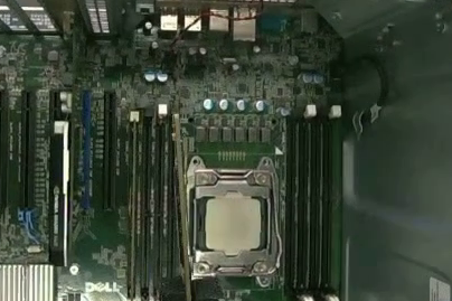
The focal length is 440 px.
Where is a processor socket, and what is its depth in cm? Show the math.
Location: (235, 237)
Opposite edges: (232, 171), (237, 276)
Size in the image = sqrt((237 - 232)^2 + (276 - 171)^2) = 105 px
Real size: about 8.2 cm
Depth = focal length * real size / size in the image = 440 * 8.2 / 105 = 34.4 cm
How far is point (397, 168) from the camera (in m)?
0.292
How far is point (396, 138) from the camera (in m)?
0.295
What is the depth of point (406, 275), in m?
0.276
